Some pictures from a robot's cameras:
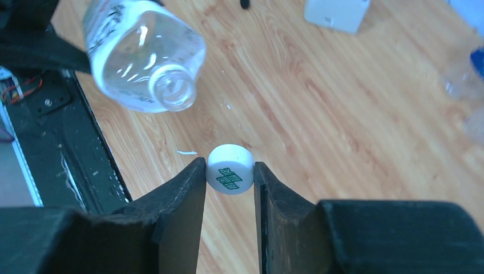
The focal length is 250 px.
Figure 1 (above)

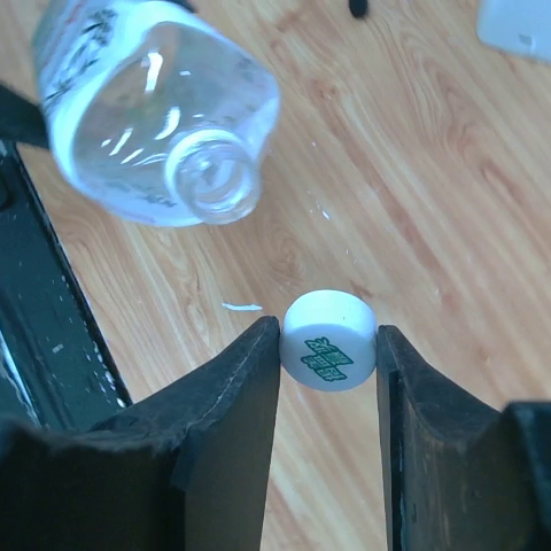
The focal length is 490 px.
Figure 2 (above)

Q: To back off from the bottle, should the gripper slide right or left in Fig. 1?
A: right
